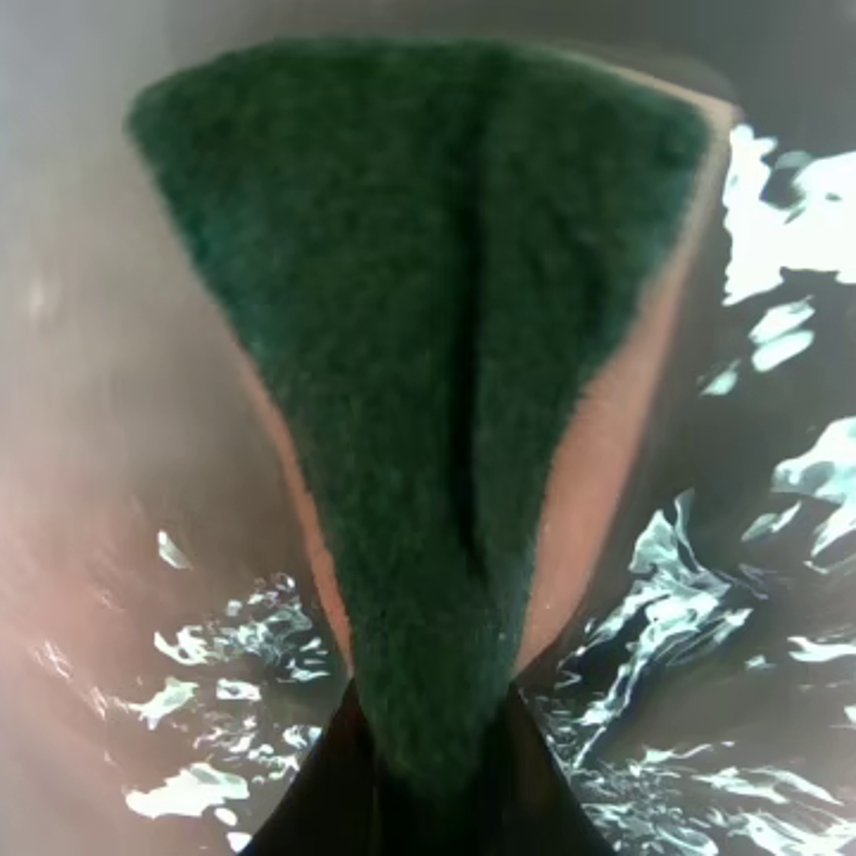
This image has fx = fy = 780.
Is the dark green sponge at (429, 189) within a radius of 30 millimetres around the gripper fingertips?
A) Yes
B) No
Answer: B
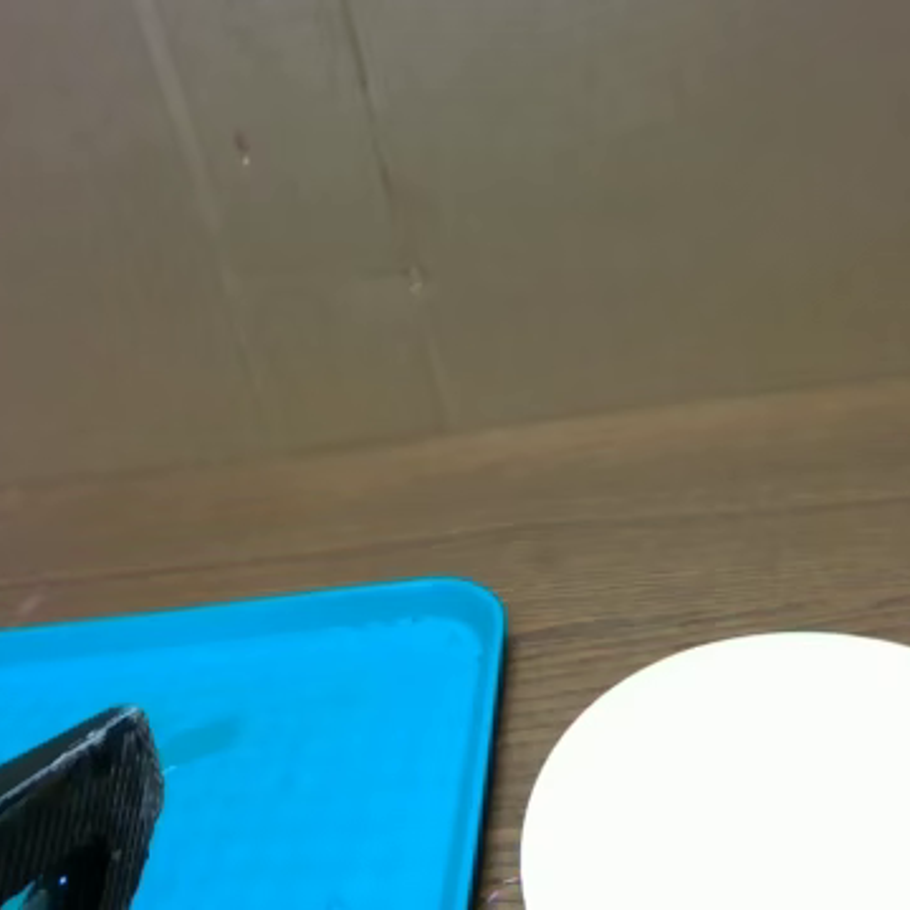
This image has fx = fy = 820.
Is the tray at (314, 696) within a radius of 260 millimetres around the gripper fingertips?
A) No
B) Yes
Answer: A
